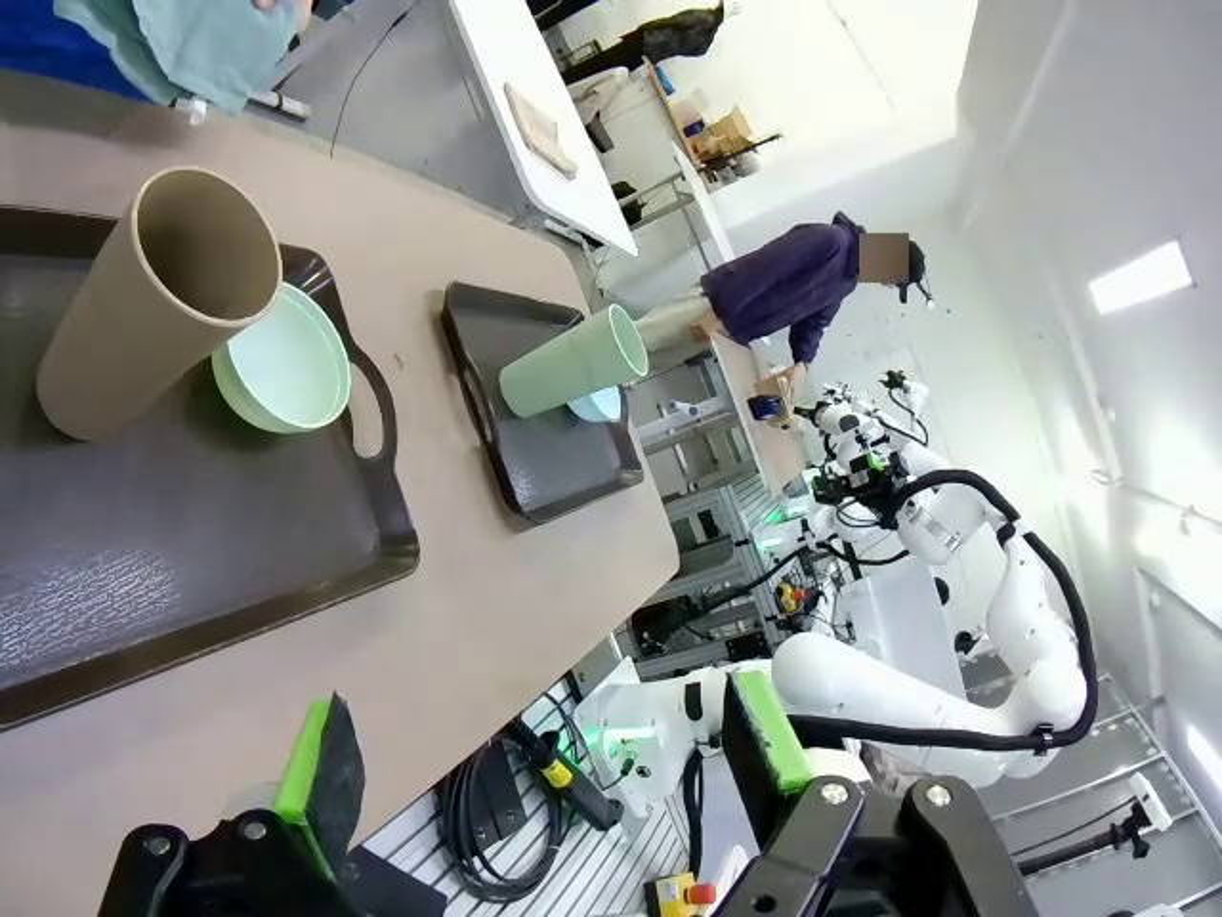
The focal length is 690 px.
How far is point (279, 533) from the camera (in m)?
0.452
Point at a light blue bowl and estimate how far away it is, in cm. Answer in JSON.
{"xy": [281, 371], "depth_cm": 46.9}
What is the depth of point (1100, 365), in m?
2.795
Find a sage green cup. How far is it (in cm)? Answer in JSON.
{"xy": [596, 354], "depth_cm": 73.5}
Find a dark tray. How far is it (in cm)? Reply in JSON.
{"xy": [163, 543], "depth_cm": 36.4}
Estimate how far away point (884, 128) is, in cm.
342.8
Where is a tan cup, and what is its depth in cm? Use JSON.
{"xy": [184, 272], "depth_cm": 31.9}
